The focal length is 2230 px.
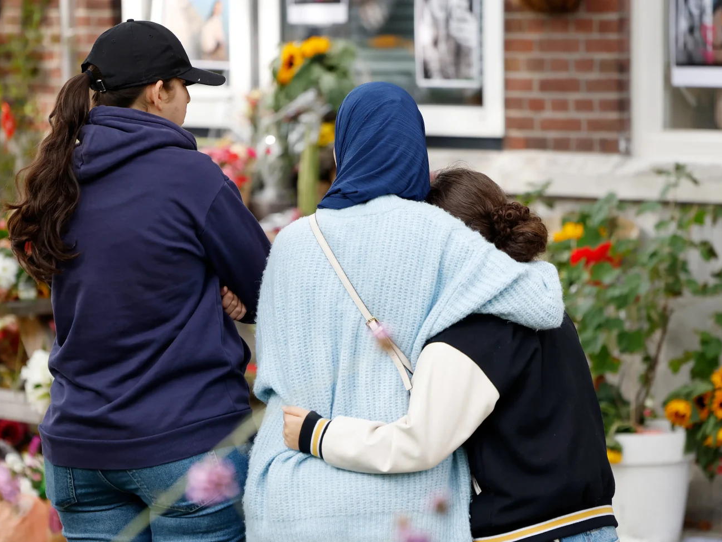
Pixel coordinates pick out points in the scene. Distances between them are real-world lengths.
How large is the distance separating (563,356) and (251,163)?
6.07 m

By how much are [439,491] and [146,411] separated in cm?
61

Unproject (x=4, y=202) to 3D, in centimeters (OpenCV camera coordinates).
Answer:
(-72, -14, 451)

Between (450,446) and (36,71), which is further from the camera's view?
(36,71)

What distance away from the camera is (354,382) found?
3.97 meters

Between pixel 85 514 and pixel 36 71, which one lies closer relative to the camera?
pixel 85 514

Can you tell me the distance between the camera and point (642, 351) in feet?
27.1

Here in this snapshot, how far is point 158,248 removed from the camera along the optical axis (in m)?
4.17

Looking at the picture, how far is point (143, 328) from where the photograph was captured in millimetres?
4216

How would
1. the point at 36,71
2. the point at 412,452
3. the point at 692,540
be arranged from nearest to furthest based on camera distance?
the point at 412,452, the point at 692,540, the point at 36,71

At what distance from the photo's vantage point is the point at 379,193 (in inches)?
158

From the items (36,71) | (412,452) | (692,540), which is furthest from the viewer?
(36,71)

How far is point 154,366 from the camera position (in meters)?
4.16

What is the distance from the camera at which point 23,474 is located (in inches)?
289

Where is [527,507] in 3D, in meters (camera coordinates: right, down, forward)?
(0.29, 0.41, 3.87)

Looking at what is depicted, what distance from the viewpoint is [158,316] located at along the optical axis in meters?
4.21

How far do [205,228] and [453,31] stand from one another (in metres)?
5.90

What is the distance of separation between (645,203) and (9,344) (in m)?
2.62

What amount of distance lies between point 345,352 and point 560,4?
17.2 ft

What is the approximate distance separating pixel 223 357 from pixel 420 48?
6143 millimetres

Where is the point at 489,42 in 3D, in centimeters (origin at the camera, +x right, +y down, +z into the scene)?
(56, -100, 975)

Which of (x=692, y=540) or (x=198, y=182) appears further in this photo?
(x=692, y=540)

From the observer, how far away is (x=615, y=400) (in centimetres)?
830
